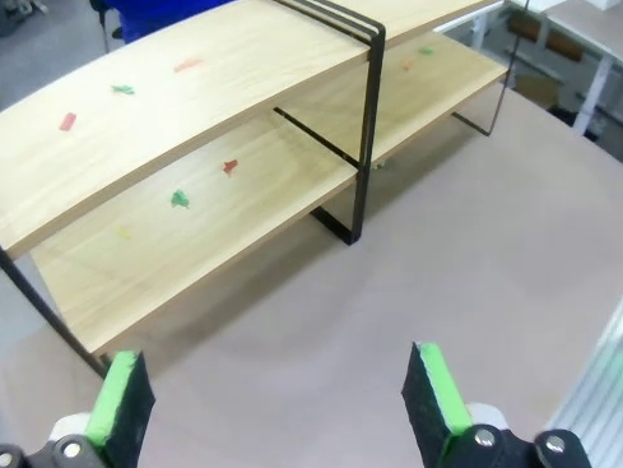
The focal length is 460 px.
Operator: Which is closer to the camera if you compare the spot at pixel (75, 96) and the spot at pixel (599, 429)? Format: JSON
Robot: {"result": "spot at pixel (75, 96)"}
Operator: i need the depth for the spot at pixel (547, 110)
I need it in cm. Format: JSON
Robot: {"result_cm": 212.6}
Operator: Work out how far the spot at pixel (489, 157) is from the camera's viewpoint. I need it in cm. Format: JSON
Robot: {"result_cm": 84.9}
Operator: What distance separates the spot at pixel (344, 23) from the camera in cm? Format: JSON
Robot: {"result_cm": 45.8}
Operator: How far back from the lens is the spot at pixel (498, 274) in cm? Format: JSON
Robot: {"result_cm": 68.7}
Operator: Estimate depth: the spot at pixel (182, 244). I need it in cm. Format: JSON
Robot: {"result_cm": 52.1}
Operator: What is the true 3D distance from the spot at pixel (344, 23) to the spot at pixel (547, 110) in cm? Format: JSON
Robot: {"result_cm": 208.9}
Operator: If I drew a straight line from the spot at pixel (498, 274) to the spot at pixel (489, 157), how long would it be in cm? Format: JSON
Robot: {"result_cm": 27.1}
